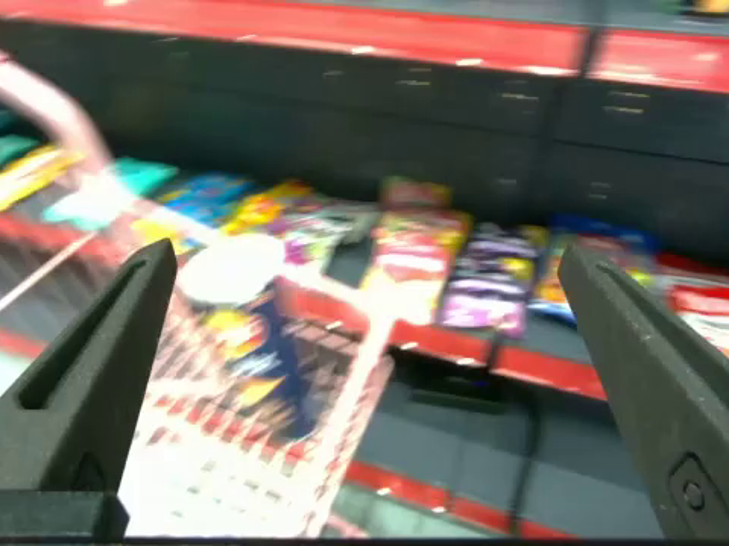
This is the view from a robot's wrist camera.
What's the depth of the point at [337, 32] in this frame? About 51.1 centimeters
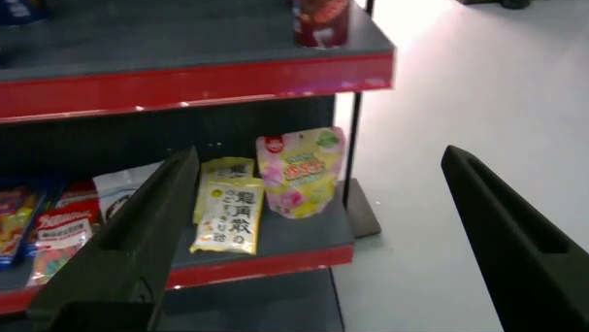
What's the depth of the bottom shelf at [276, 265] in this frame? About 65.4 centimeters
